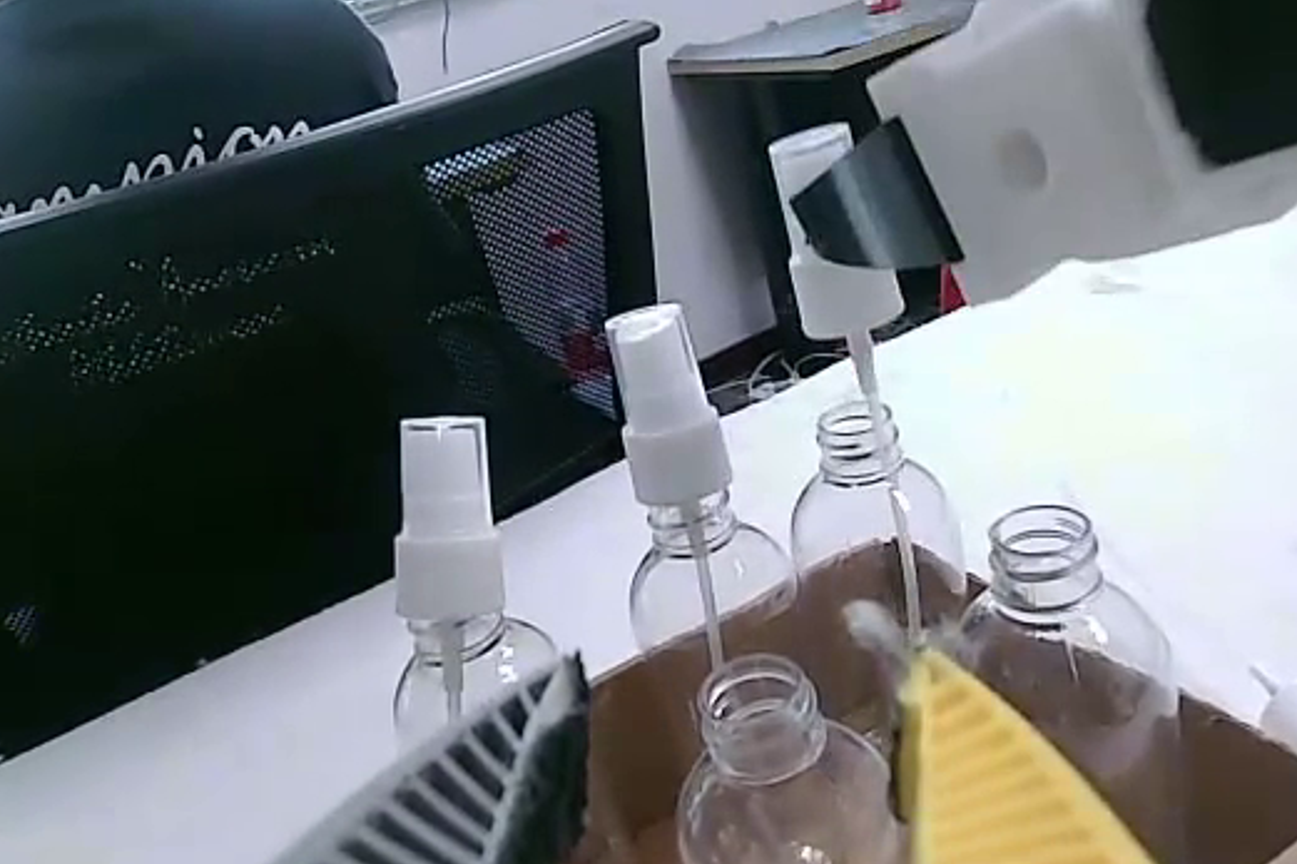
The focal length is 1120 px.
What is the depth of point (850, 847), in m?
0.199
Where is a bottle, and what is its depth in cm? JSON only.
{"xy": [785, 820], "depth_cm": 19.5}
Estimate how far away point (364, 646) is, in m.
0.487
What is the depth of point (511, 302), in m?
0.698
